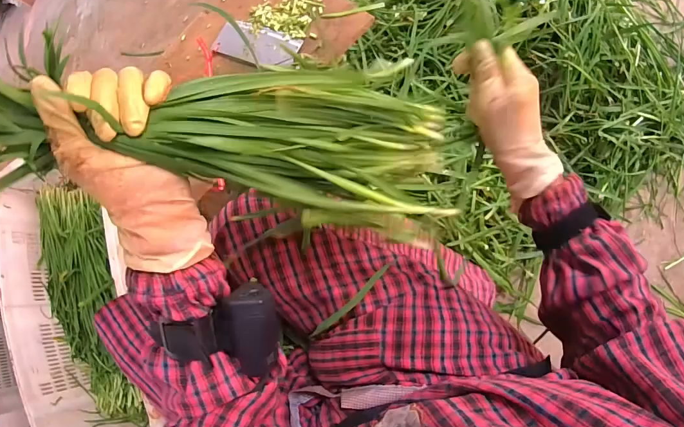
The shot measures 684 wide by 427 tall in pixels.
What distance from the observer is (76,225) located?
68.4 centimetres

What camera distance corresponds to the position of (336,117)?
0.288 metres

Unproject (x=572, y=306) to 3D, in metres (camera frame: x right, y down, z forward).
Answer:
(0.201, 0.086, 0.298)

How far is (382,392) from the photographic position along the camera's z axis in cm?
35.1

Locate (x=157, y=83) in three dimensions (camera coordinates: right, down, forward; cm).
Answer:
(-12.4, -8.4, 23.4)

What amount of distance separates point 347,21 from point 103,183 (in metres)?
0.523

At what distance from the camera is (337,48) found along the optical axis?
2.002ft

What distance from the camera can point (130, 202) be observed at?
0.234 meters

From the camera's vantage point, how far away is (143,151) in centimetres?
23.3

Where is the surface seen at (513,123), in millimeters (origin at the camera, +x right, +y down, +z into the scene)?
(148, -75, 313)

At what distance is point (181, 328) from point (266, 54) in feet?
1.704

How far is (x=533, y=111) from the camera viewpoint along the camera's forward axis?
1.051 ft

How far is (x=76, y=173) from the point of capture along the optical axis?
0.212 meters

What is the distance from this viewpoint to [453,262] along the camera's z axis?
0.703 m

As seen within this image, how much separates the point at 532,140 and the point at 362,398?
0.289 meters

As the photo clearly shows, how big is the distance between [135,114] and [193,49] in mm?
542
